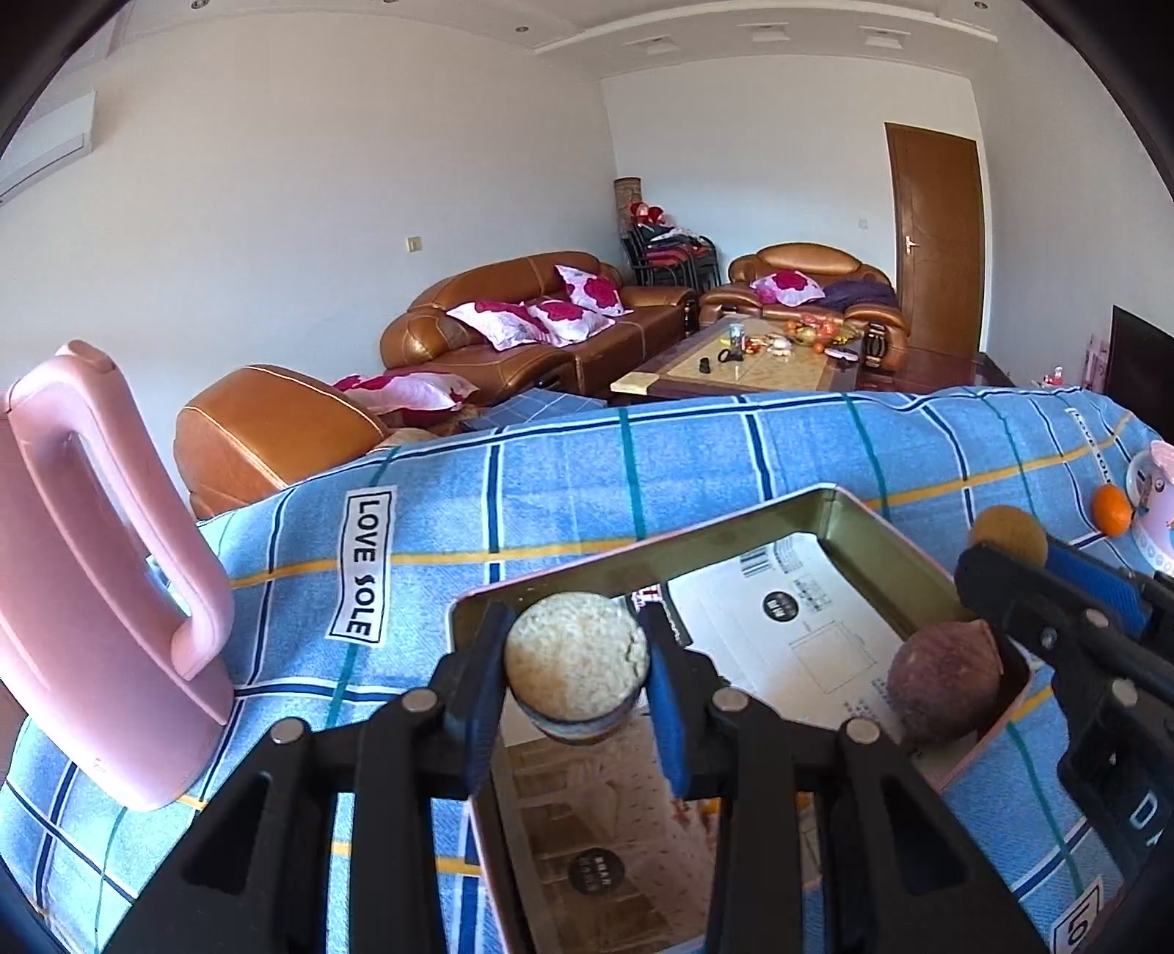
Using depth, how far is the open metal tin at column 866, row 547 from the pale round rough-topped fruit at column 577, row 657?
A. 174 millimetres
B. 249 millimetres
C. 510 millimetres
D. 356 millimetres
A
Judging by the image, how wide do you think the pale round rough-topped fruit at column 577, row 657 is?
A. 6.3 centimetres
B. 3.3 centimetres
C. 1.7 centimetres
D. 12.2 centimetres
B
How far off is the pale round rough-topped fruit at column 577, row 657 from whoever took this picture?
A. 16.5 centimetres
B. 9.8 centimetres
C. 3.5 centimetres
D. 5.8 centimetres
B
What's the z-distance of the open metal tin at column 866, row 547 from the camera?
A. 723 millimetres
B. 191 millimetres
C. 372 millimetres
B
